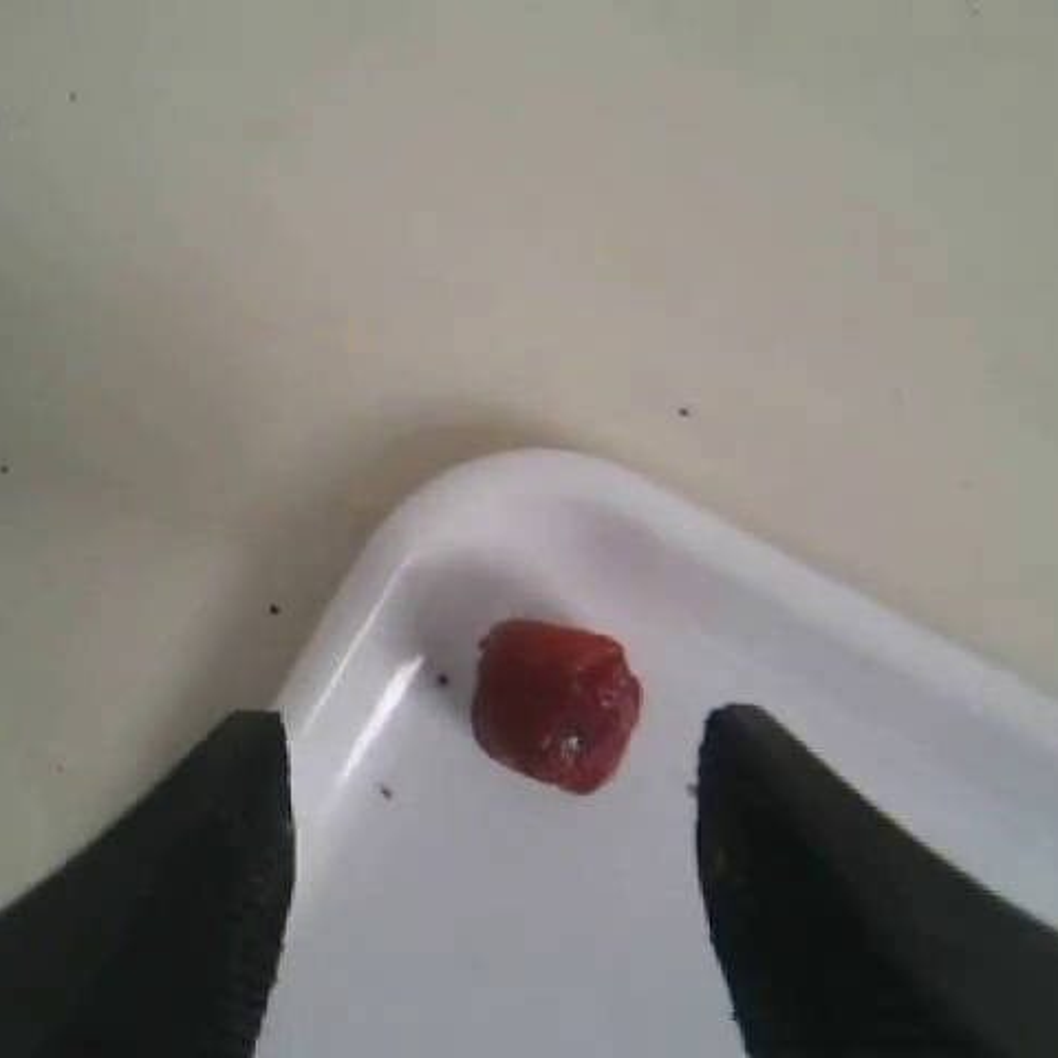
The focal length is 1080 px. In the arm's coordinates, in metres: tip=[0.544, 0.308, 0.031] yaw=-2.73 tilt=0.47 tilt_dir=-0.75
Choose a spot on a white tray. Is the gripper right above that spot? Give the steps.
White tray: at (486, 913)
Where the gripper would land: (539, 743)
Gap right in the image ≈ -0.010 m
Gap up in the image ≈ -0.027 m
Image right, in the arm's axes = (cos(yaw), sin(yaw)) = (cos(-2.73), sin(-2.73)) = (-0.916, -0.400)
Image up, in the arm's axes = (-sin(yaw), cos(yaw)) = (0.400, -0.916)
Move = gap right · image right + gap up · image up = -0.010 · (-0.916, -0.400) + (-0.027) · (0.400, -0.916) = (-0.002, 0.029) m
Target = tip + move = (0.544, 0.308) + (-0.002, 0.029) = (0.542, 0.337) m
Length of the move = √((-0.002)² + 0.029²) = 0.029 m
Lined up (within 0.02 m)? 0.029 ≥ 0.02, so no
